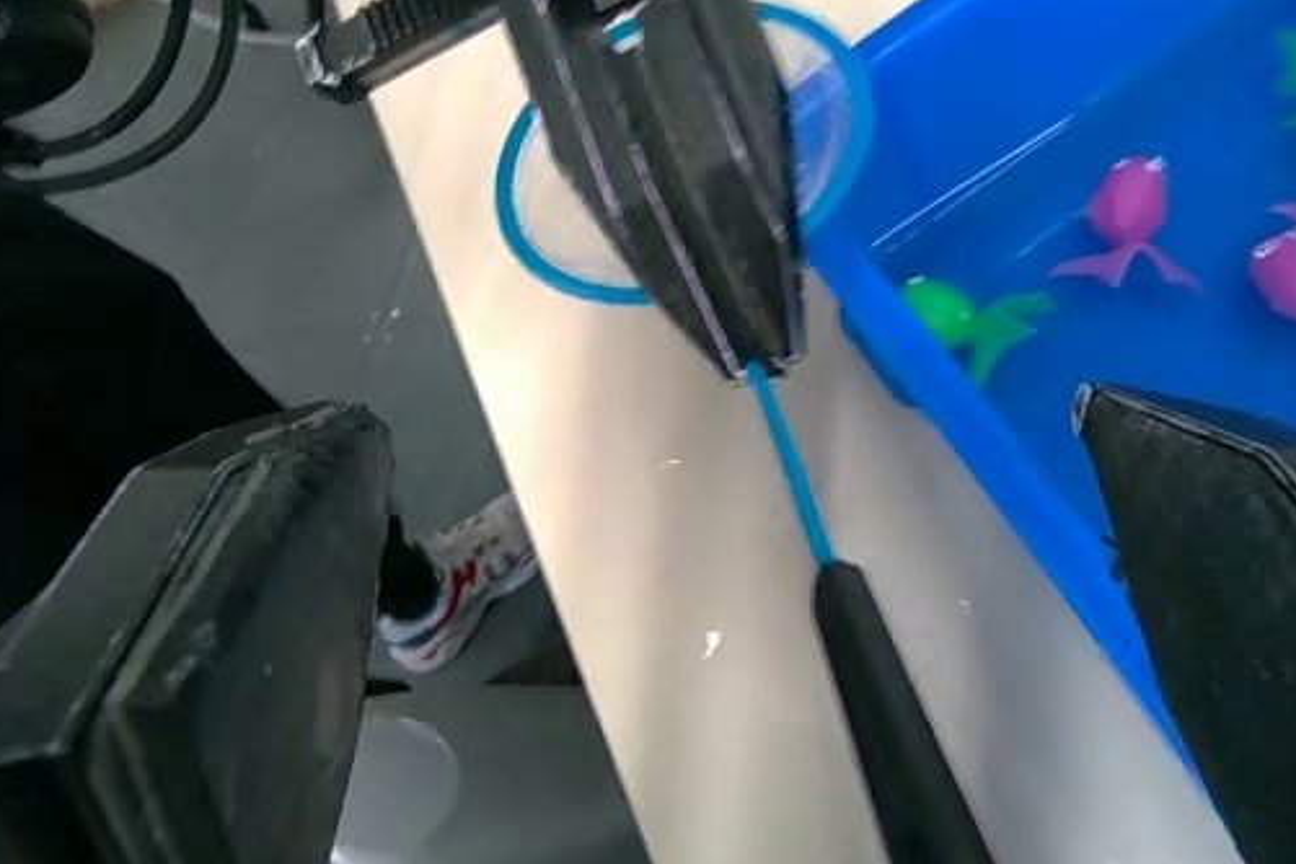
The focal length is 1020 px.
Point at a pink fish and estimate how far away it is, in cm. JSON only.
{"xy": [1131, 203], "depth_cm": 25.4}
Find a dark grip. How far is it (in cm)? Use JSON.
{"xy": [940, 862], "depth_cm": 20.9}
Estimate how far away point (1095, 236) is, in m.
0.268
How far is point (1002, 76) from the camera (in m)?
0.264
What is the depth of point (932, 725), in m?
0.230
